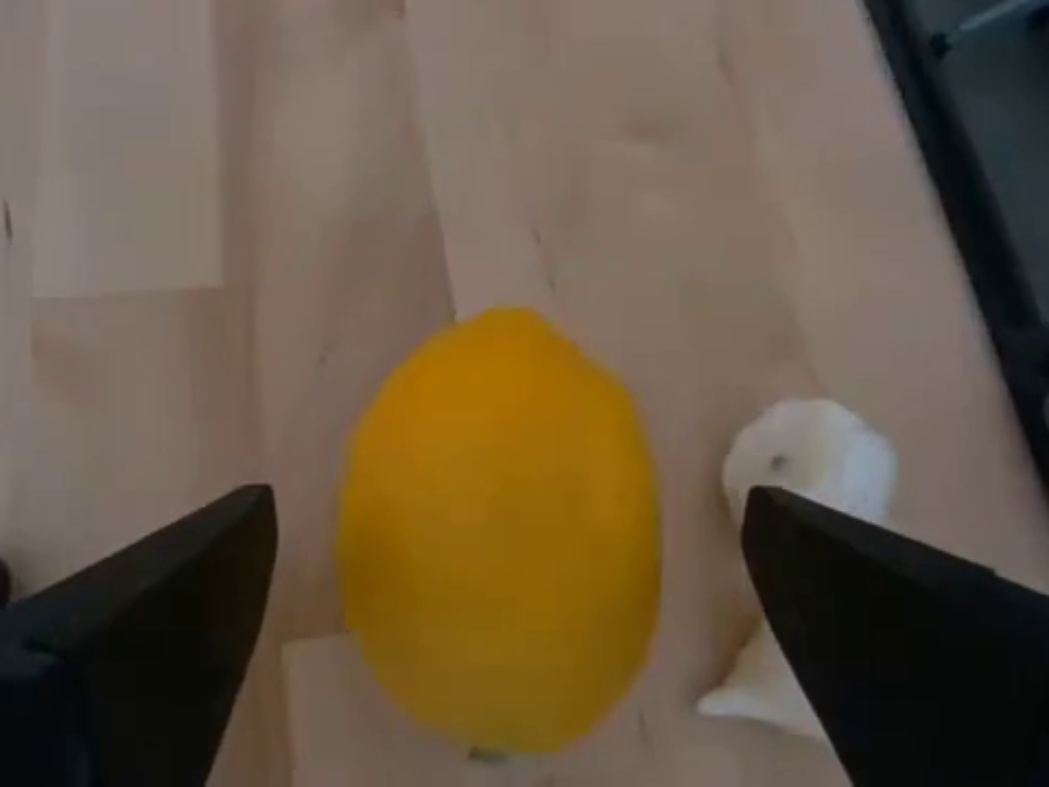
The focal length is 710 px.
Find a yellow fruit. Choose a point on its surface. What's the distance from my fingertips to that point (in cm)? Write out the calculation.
Where the fingertips would meet: pixel (521, 525), depth ≈ 11.0 cm
Yellow fruit: pixel (501, 532), depth ≈ 10.2 cm
Forward = object depth - fingertip depth = 10.2 - 11.0 = -0.8 cm
Right of the fingertips ≈ -0.4 cm
Down from the fingertips ≈ 0.0 cm
Total distance = √(forward² + right² + down²) = √((-0.8)² + (-0.4)² + 0.0²) = 0.9 cm
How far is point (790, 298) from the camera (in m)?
0.186
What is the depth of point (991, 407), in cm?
18.7
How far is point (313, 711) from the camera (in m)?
0.138
